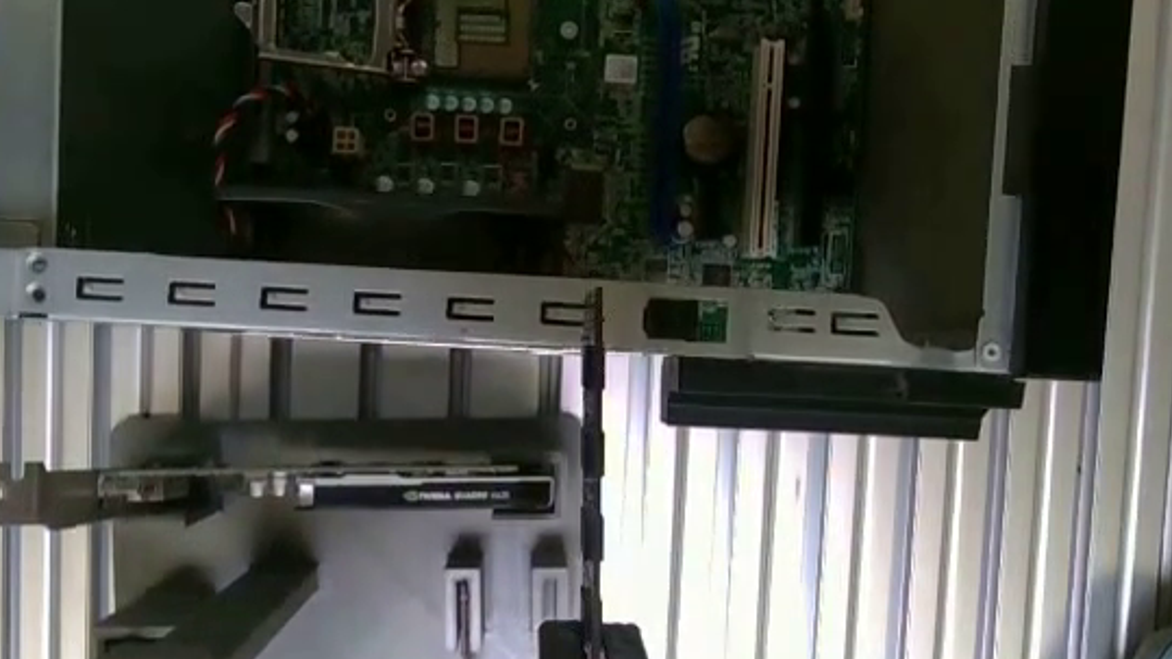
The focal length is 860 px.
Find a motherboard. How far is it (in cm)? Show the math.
Pixel: (579, 57)
Opposite edges: (254, 31), (861, 74)
Apparent span = √((861 − 254)² + (74 − 31)²) = 609 px
True span ≈ 24.5 cm
Depth = focal length × true span ÷ apparent span = 860 × 24.5 ÷ 609 = 34.6 cm
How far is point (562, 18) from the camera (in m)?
0.35
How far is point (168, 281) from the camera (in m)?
0.20
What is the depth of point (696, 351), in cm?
20.3
